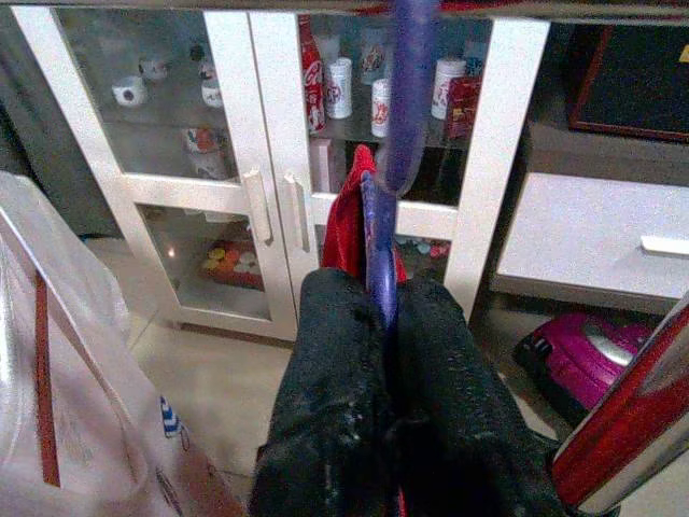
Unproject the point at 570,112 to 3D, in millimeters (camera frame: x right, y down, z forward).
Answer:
(319, -199, 612)

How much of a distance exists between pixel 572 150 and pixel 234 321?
779 mm

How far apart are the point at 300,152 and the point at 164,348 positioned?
0.69 m

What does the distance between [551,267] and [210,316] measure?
29.26 inches

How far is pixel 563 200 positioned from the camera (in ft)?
2.07

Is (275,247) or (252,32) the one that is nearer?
(252,32)

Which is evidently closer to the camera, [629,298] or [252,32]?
[252,32]

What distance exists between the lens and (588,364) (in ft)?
2.75

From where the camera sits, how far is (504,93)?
0.54 meters

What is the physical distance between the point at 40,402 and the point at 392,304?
0.22 metres

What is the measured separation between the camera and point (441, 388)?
63 mm

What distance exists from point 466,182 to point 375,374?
2.044 ft

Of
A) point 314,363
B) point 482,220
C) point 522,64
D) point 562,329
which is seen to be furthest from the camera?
point 562,329

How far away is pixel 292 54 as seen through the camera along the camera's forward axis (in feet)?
1.85

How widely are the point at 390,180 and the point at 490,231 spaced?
0.66m

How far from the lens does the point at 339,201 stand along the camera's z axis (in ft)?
0.41

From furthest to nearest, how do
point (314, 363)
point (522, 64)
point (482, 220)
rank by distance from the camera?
1. point (482, 220)
2. point (522, 64)
3. point (314, 363)

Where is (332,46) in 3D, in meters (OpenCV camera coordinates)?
(-0.018, -0.295, 0.620)

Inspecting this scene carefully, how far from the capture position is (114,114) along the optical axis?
2.504 feet

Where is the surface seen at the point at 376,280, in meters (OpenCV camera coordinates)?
(0.006, 0.005, 0.082)

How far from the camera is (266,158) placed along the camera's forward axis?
691mm

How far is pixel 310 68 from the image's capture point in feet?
2.02

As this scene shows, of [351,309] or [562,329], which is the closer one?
[351,309]
